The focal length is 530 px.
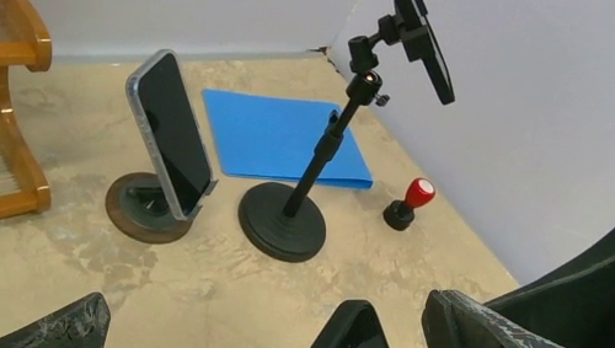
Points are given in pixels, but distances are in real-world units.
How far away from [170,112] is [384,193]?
397mm

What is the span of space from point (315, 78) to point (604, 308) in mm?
696

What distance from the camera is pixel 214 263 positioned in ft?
1.825

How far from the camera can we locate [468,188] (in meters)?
0.879

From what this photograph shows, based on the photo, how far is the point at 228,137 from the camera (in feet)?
2.300

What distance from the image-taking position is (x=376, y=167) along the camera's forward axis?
825mm

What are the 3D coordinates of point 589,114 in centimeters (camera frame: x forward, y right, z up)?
(73.0, 38.6, 8.0)

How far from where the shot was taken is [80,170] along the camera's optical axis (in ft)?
1.830

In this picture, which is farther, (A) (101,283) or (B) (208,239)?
(B) (208,239)

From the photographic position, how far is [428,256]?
734mm

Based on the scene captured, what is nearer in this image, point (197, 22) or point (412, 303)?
point (412, 303)

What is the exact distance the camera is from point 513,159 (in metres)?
0.815

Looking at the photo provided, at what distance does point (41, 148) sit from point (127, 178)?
0.092m

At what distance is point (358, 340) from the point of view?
0.234 m

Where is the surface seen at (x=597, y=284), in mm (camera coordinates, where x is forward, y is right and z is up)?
(280, 156, -60)

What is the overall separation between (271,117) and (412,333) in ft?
1.168

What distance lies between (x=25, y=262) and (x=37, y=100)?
0.219 m

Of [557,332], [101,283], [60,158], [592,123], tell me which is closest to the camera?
[557,332]

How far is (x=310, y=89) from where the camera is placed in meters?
0.891

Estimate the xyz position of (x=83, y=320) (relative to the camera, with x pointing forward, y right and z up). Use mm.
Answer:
(120, -52, -34)

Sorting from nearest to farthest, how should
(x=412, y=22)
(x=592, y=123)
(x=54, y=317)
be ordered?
(x=54, y=317) < (x=412, y=22) < (x=592, y=123)

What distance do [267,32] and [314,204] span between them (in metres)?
0.356

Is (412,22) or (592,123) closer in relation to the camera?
(412,22)
